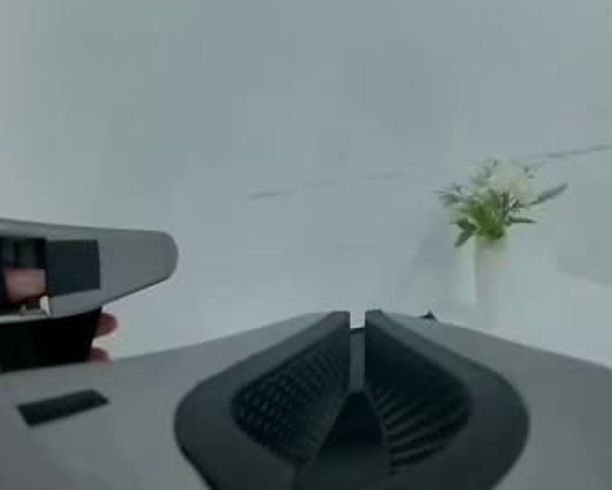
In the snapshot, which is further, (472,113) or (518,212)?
(472,113)

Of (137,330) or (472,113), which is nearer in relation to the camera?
(472,113)

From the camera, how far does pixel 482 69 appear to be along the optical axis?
465 mm

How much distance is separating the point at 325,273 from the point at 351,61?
0.451 m

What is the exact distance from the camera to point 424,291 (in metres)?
0.578

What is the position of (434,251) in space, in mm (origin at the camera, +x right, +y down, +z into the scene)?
(269, 22, 559)

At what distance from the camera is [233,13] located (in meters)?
0.491

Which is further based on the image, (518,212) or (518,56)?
(518,56)

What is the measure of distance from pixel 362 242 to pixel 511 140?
16.39 inches

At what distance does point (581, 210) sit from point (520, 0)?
59.1 centimetres

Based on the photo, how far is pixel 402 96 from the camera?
498mm

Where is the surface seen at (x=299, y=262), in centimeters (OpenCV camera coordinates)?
(-1.4, 3.6, 58.5)

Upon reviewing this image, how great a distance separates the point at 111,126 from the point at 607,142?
4.211 feet

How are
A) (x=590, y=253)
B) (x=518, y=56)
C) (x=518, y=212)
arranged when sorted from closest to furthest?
(x=518, y=212), (x=518, y=56), (x=590, y=253)

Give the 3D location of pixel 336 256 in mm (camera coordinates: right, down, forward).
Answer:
(61, 26, 577)

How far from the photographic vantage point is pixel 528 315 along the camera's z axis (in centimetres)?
43.5

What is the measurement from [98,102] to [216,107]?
322 millimetres

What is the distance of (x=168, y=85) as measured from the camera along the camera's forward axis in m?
0.534

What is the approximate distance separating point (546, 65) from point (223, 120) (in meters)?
0.802

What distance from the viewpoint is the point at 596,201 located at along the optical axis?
494mm

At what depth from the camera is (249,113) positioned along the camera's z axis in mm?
532

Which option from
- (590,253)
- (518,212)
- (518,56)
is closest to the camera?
(518,212)

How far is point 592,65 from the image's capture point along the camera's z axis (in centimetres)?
41.7
